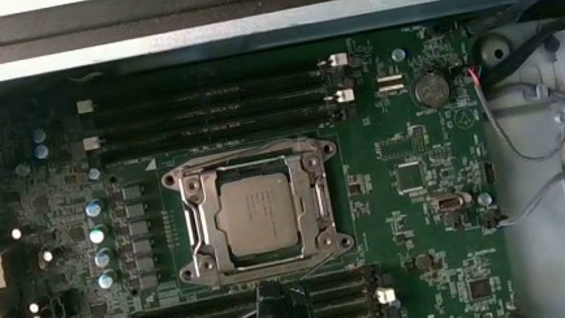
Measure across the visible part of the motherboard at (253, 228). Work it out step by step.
Physical span ≈ 28.1 cm
Edges: (1, 262), (494, 197)
Span in pixels = √((494 - 1)² + (262 - 197)²) = 497 px
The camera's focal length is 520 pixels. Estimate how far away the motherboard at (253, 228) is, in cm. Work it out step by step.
Distance = focal length · physical span / span in pixels = 520 · 28.1 / 497 = 29.4 cm
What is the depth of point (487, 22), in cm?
29.2
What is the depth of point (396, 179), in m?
0.304
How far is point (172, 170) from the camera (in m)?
0.297
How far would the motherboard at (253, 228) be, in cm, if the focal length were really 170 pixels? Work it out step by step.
Distance = focal length · physical span / span in pixels = 170 · 28.1 / 497 = 9.6 cm
